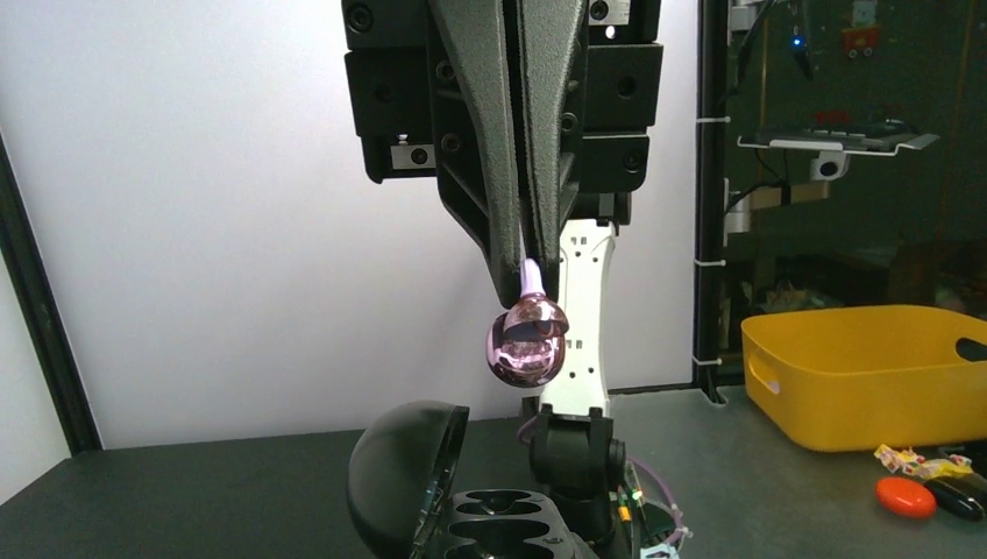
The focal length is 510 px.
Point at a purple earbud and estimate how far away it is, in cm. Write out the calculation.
Pixel: (525, 337)
Opposite edges: (504, 313), (565, 345)
Apparent size = √((565 - 504)² + (345 - 313)²) = 69 px
Real size ≈ 1.5 cm
Depth = focal length × real size / apparent size = 510 × 1.5 / 69 = 11.1 cm
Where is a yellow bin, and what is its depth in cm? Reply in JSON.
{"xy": [861, 379], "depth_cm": 57.7}
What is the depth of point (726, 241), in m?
0.769
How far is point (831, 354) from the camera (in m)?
0.765
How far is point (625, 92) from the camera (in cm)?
16.7
